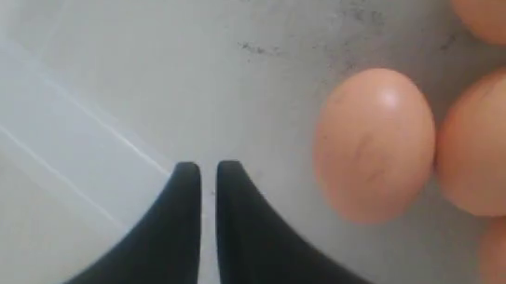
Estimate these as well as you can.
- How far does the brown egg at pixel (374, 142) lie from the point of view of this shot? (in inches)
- Close to 6.1 inches.
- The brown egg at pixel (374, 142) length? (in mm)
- Estimated 54 millimetres.
